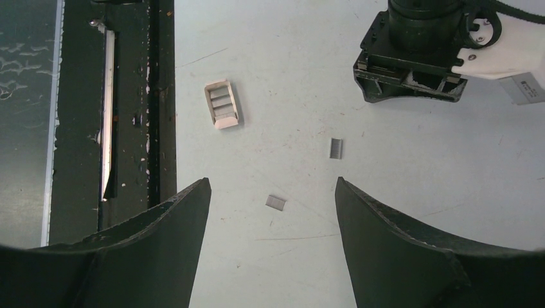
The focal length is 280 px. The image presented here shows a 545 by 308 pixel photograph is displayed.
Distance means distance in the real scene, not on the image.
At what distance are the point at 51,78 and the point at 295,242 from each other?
38.4 cm

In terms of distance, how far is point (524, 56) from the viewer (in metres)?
0.209

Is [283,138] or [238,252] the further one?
[283,138]

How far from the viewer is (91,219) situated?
0.331m

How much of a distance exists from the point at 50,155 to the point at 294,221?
0.318m

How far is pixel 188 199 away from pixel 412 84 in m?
0.239

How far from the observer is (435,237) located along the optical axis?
74 mm

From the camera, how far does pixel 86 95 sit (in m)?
0.360

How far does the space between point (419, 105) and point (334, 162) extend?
0.142 m

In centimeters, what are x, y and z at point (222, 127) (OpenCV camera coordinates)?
(-6.5, -3.3, 34.6)

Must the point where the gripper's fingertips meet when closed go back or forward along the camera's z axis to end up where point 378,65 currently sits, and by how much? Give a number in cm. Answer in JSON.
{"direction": "forward", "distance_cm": 11.8}

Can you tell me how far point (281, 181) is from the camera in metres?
0.348

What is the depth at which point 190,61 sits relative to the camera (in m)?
0.377

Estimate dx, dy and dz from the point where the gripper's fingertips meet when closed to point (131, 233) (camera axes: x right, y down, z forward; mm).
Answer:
(-39, 6, -71)

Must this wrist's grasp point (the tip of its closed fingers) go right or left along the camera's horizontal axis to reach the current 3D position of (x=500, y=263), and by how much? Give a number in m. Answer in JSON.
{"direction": "right", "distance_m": 0.038}

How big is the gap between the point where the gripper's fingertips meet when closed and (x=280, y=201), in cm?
19.9

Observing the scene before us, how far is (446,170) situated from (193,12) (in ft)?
1.330

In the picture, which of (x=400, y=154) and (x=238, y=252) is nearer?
(x=238, y=252)

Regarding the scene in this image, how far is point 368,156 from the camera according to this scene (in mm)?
356

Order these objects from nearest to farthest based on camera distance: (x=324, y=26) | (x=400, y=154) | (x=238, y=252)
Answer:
(x=238, y=252) → (x=400, y=154) → (x=324, y=26)

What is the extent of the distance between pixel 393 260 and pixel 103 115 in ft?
1.267

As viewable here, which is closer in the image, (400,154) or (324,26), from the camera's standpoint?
(400,154)

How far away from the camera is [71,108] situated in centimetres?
35.7

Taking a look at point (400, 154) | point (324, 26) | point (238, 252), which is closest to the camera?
point (238, 252)

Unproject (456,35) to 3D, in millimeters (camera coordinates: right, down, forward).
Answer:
(152, -99, 229)

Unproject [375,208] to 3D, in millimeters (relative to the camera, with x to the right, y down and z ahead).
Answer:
(37, 20, 101)

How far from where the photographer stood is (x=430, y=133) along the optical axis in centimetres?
36.2
